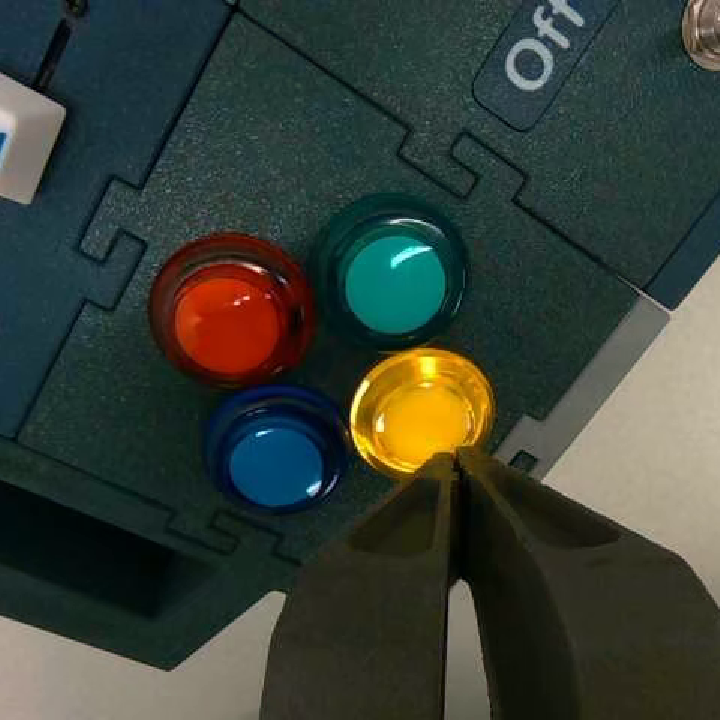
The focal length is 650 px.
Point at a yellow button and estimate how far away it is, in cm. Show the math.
Location: (420, 410)
Edges: (352, 436), (485, 378)
Apparent size = √((485 − 352)² + (436 − 378)²) = 145 px
Physical size ≈ 3.3 cm
Depth = focal length × physical size ÷ apparent size = 650 × 3.3 ÷ 145 = 14.8 cm
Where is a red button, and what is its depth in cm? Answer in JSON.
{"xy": [231, 309], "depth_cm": 12.6}
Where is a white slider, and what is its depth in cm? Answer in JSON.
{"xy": [0, 134], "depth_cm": 10.3}
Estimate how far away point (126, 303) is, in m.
0.131
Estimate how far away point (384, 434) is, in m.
0.144
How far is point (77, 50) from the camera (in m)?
0.112
